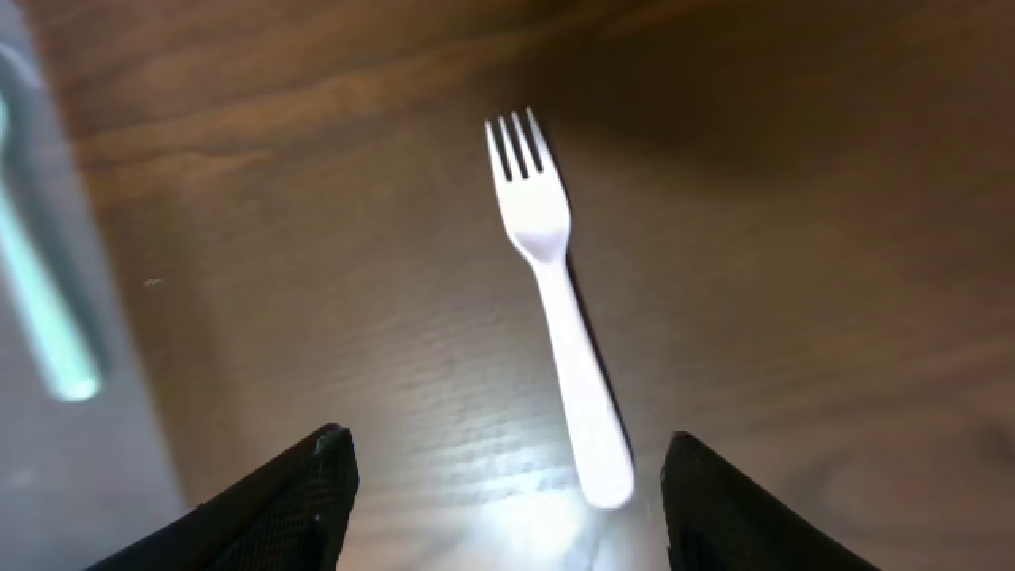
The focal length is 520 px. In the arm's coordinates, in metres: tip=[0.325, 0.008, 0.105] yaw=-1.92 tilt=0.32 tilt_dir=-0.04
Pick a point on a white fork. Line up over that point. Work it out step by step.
White fork: at (554, 302)
Spot straight below the gripper: (532, 334)
Offset right in the image ≈ 0.009 m
Offset up in the image ≈ 0.014 m
Image right, in the arm's axes = (cos(yaw), sin(yaw)) = (cos(-1.92), sin(-1.92)) = (-0.342, -0.940)
Image up, in the arm's axes = (-sin(yaw), cos(yaw)) = (0.940, -0.342)
Move = offset right × image right + offset up × image up = 0.009 × (-0.342, -0.940) + 0.014 × (0.940, -0.342) = (0.010, -0.013) m
Target = tip + move = (0.325, 0.008) + (0.010, -0.013) = (0.335, -0.005) m
Length of the move = √(0.010² + (-0.013)²) = 0.016 m
Lined up before moving (within 0.02 m)? 0.016 < 0.02, so yes
